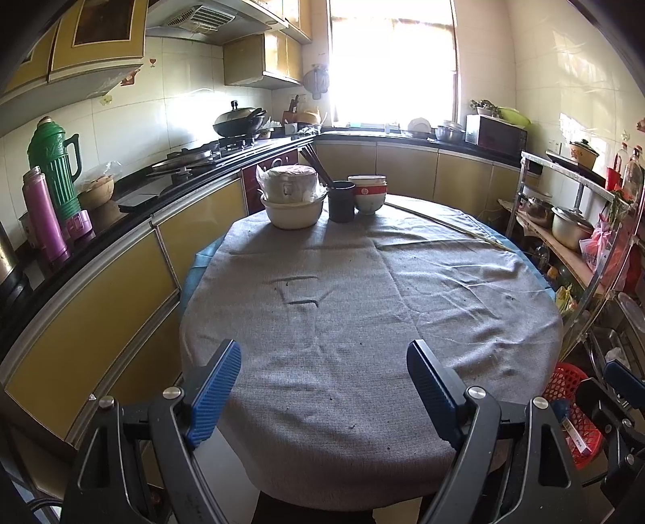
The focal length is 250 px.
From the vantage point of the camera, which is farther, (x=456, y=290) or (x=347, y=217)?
(x=347, y=217)

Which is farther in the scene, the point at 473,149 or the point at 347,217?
the point at 473,149

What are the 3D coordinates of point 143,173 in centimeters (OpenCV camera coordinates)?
(-84.4, -48.8, 87.1)

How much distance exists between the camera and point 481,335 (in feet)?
1.12

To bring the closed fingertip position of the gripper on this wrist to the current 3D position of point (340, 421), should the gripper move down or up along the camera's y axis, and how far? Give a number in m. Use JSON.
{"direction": "down", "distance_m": 0.136}

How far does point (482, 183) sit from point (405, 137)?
632 mm

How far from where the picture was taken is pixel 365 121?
189.1cm

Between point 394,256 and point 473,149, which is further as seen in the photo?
point 473,149

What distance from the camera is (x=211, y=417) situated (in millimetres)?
76

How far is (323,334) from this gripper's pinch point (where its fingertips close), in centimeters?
24.6

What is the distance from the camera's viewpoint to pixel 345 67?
1.59 metres

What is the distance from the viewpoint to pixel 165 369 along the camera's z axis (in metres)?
0.57

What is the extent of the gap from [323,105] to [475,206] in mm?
1538

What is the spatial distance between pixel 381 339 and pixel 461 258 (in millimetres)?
332

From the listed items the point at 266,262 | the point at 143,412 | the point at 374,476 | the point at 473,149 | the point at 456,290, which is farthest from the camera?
the point at 473,149

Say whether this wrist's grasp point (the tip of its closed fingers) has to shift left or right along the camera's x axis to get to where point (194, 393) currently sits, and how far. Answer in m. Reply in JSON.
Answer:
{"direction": "left", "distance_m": 0.046}

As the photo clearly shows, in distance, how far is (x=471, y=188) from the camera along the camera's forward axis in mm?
1431

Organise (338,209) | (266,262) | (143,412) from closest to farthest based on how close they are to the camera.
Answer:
(143,412) → (266,262) → (338,209)

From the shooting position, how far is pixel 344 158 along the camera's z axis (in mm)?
1599

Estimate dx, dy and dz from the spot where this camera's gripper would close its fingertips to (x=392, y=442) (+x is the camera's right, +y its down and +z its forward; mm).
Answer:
(81, 155, 99)

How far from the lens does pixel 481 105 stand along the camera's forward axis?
4.217ft

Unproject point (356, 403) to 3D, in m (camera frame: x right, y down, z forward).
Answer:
(0.042, 0.156, 0.277)

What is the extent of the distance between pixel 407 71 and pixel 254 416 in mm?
2431

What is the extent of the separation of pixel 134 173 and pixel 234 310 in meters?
0.98

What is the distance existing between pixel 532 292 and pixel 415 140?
139.8cm

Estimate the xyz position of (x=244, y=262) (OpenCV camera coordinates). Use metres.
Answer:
(-0.173, -0.033, 0.537)

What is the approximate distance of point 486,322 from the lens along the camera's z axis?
14.31 inches
